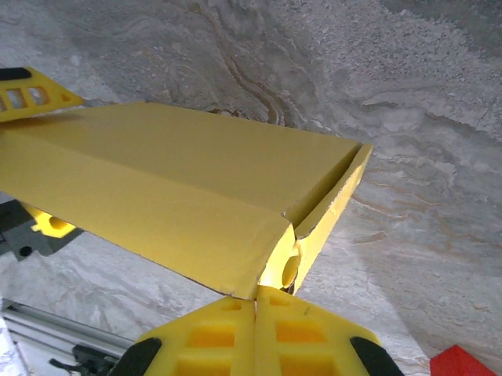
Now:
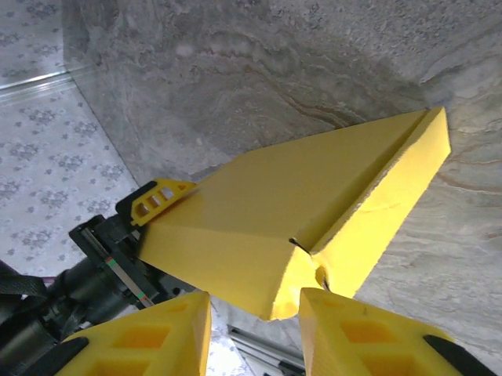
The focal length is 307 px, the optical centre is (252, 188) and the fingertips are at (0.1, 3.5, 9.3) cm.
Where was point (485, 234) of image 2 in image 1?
[353, 239]
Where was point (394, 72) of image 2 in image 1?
[346, 85]
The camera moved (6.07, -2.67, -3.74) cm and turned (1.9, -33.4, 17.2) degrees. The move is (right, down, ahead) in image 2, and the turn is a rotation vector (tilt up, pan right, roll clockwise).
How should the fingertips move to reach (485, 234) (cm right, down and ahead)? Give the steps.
Match in image 1: (353, 239)
Lens distortion: small
Corrected for the turn = (353, 239) rotated by (-1.9, 33.4, -17.2) degrees = (661, 193)
Shift in x = 661 - 485 = 176 px
Pixels from centre = 661 - 252 = 409 px
Depth = (focal length * move right - pixels from centre * move ahead) / shift = (307 * 6.07 - 409 * (-3.74)) / 176 = (1863.49 - (-1529.66)) / 176 = 3393.15 / 176 = 19.3 cm
Right of the camera: about 14.8 cm
Down from the camera: about 2.9 cm
Offset = (right, down, depth) - fingertips = (14.8, 2.9, 19.3) - (0.1, 3.5, 9.3) = (14.7, -0.6, 10.0) cm
Would the fingertips close on that exact spot? no
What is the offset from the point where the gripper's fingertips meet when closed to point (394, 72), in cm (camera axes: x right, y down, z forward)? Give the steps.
Match in image 1: (346, 85)
Lens distortion: small
Corrected for the turn = (346, 85) rotated by (-1.9, 33.4, -17.2) degrees = (554, -12)
Shift in x = 554 - 394 = 160 px
Pixels from centre = 554 - 252 = 302 px
Depth = (focal length * move right - pixels from centre * move ahead) / shift = (307 * 6.07 - 302 * (-3.74)) / 160 = (1863.49 - (-1129.48)) / 160 = 2992.97 / 160 = 18.7 cm
Right of the camera = (x - centre x) * depth / focal length = (394 - 252) * 18.7 / 307 = 8.6 cm
Down from the camera = (y - centre y) * depth / focal length = (72 - 188) * 18.7 / 307 = -7.1 cm
Offset = (right, down, depth) - fingertips = (8.6, -7.1, 18.7) - (0.1, 3.5, 9.3) = (8.5, -10.6, 9.4) cm
Would the fingertips close on that exact spot? no
